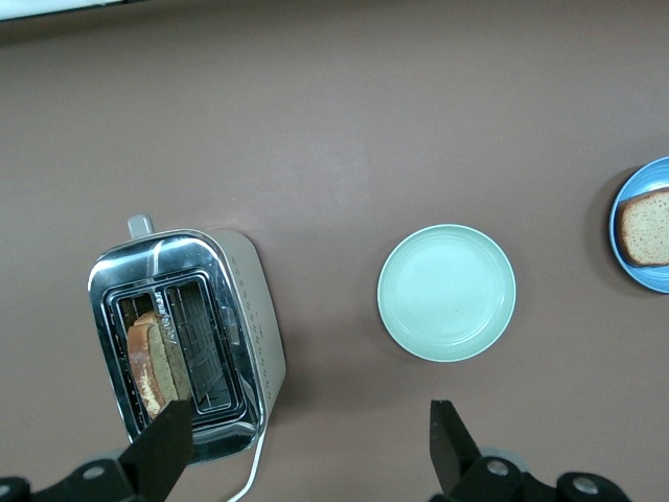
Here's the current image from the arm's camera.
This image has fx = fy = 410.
<question>Tell me whether the mint-green plate @ (x=446, y=281) is left or right of the blue plate @ (x=651, y=178) in the image.</question>
<answer>Left</answer>
<question>Looking from the blue plate @ (x=651, y=178) in the image, is the toaster up or down?</question>
<answer>Down</answer>
<question>Hey, can you tell me if the mint-green plate @ (x=446, y=281) is wider than 10cm?</question>
<answer>Yep</answer>
